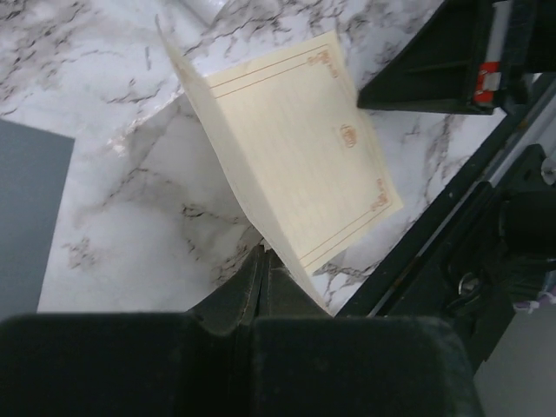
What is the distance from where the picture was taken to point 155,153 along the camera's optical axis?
19.1 cm

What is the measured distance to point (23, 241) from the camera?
16.2cm

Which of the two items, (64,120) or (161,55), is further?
(161,55)

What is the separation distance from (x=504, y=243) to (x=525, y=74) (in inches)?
7.79

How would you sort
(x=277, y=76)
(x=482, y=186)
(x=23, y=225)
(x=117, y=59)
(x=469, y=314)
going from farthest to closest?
(x=482, y=186)
(x=469, y=314)
(x=277, y=76)
(x=117, y=59)
(x=23, y=225)

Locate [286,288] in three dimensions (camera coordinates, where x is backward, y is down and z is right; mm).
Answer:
(-96, 21, 2)

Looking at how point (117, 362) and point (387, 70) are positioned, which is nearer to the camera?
point (117, 362)

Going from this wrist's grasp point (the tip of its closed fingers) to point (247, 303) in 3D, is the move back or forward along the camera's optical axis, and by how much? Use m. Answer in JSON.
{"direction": "back", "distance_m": 0.064}

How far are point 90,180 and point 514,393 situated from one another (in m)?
0.425

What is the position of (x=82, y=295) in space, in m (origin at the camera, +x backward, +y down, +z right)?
(-0.173, 0.043, -0.102)

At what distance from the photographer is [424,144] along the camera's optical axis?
0.292 meters

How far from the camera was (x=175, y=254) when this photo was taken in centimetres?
19.5

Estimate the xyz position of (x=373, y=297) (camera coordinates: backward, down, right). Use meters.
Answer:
(-0.269, 0.067, 0.074)

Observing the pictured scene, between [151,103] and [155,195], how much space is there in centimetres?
5.2

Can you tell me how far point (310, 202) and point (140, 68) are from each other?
132mm

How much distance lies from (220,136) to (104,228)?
0.269 feet

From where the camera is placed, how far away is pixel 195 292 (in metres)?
0.200

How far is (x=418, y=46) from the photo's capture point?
21.8 cm

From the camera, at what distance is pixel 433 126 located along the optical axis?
0.297m

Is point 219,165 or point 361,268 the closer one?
point 219,165

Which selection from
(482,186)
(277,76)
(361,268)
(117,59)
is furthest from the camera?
(482,186)

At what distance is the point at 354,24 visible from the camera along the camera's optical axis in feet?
0.849

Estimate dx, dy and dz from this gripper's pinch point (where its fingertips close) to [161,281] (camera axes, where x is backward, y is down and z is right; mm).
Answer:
(-42, 20, -61)

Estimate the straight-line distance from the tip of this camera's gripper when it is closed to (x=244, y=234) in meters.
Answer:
0.067

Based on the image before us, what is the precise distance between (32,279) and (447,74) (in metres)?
0.255

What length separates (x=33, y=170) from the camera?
16.4cm

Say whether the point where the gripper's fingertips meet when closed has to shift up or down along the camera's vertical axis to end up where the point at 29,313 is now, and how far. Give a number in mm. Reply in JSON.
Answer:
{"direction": "down", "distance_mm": 30}
